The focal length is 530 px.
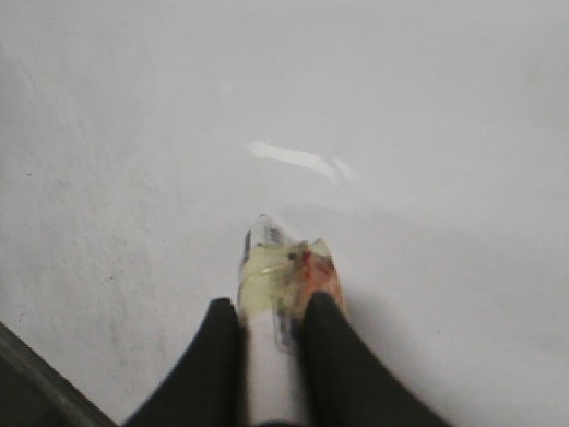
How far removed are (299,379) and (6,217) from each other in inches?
13.86

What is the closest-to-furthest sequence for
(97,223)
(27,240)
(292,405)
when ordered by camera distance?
(292,405), (97,223), (27,240)

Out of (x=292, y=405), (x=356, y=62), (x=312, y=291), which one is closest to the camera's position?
(x=292, y=405)

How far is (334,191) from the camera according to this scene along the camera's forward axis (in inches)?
8.18

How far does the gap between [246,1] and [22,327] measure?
0.27 meters

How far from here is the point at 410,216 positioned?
0.619ft

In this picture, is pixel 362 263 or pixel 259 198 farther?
pixel 259 198

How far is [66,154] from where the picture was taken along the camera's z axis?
33.1 cm

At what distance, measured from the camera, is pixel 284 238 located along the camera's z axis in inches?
5.52

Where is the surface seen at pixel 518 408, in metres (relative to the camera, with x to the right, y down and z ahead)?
(0.071, 0.059, 0.169)

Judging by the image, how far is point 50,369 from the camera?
340 millimetres

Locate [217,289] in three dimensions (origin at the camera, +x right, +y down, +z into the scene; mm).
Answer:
(-31, 35, 248)

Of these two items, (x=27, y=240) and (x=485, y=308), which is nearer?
(x=485, y=308)

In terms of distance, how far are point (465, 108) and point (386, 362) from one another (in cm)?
9.3

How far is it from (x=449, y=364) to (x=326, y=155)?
87mm

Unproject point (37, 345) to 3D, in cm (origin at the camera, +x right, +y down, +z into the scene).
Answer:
(-16.0, 8.6, 35.0)

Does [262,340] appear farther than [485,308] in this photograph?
No

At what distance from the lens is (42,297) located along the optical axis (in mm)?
347

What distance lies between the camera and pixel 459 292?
17.9 cm

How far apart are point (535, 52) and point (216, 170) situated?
0.14 metres

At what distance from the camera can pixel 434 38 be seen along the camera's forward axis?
18.2 centimetres

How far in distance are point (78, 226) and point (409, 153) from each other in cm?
21.6

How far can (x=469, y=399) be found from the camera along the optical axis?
178 millimetres
